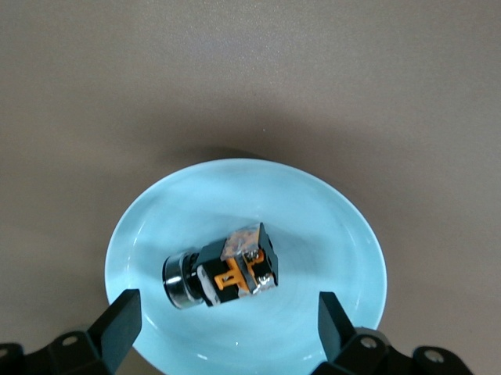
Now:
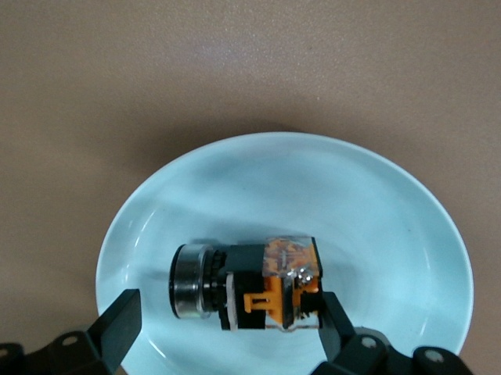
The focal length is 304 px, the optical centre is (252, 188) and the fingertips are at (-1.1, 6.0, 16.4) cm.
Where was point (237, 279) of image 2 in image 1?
[206, 267]
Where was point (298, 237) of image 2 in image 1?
[252, 225]
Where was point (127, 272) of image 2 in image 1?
[130, 262]
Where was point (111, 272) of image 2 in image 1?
[117, 263]
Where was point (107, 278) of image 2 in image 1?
[114, 268]
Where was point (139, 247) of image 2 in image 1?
[140, 238]
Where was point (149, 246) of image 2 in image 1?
[148, 236]
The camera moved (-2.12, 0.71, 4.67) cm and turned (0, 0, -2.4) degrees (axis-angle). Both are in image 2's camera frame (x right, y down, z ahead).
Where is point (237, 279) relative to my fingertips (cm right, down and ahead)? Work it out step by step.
Same point in image 1: (206, 267)
Lens distortion: small
Without the rotation = (206, 267) rotated by (0, 0, 2.4) degrees = (203, 265)
Parallax in x = 203 - 237 = -34 px
Pixels from centre = 203 - 252 = -49 px
Depth = (focal length × move right - pixels from centre × move ahead) / parallax = (304 × (-2.12) - (-49) × 4.67) / (-34) = (-644.48 - (-228.83)) / (-34) = -415.65 / (-34) = 12.2 cm
Right of the camera = (x - centre x) × depth / focal length = (237 - 252) × 12.2 / 304 = -0.6 cm
Down from the camera = (y - centre y) × depth / focal length = (279 - 188) × 12.2 / 304 = 3.7 cm
Offset = (right, down, depth) - fingertips = (-0.6, 3.7, 12.2) - (-1.1, 6.0, 16.4) = (0.5, -2.3, -4.2) cm
If I closed now, would that point be between the fingertips? no
